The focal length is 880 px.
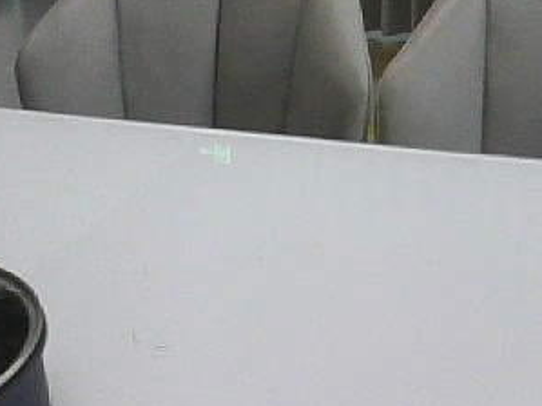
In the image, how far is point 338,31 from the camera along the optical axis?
1.05 meters

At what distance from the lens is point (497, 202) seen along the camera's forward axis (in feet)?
2.39

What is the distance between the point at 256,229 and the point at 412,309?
171 millimetres

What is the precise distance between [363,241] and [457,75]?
415 mm

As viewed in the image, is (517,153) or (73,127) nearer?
(73,127)

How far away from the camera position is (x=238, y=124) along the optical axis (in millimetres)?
1184

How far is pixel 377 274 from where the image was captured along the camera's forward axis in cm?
63.3

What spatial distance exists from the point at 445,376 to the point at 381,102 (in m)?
0.55

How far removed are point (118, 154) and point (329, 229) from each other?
10.56 inches

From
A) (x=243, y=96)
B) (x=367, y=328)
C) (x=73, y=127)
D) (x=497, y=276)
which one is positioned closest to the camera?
(x=367, y=328)

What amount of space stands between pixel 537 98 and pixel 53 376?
69.6 cm

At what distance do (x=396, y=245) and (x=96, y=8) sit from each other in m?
0.66

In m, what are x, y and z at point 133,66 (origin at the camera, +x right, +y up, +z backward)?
(-0.179, 0.178, -1.195)

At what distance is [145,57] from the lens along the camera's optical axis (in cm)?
119.3

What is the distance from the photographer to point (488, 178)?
77.5cm

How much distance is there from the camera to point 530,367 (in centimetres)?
52.0

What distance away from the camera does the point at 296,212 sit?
73.6 centimetres

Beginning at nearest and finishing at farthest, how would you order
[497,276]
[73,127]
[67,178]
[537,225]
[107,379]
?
1. [107,379]
2. [497,276]
3. [537,225]
4. [67,178]
5. [73,127]

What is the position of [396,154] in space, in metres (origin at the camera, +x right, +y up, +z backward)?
(0.118, 0.045, -0.836)

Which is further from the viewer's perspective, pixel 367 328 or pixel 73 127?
pixel 73 127

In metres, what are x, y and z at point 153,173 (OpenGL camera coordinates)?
(-0.108, 0.027, -0.832)

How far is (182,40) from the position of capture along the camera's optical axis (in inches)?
46.76
